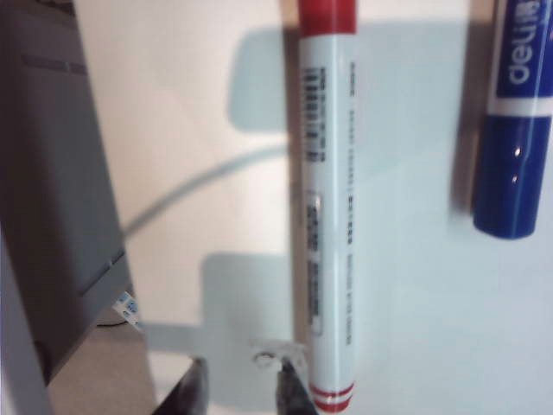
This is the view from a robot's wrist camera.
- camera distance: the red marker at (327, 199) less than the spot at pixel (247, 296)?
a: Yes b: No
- a
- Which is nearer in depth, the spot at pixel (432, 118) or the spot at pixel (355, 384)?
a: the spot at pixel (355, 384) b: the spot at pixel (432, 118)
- b
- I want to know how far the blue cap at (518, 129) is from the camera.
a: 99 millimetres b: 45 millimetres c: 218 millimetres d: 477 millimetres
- a
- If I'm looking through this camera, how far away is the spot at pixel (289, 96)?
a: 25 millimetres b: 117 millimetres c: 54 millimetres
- b
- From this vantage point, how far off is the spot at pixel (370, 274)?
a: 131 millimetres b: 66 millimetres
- a
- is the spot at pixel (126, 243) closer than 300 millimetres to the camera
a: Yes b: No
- a
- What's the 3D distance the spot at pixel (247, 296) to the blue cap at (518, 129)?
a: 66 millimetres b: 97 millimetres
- b
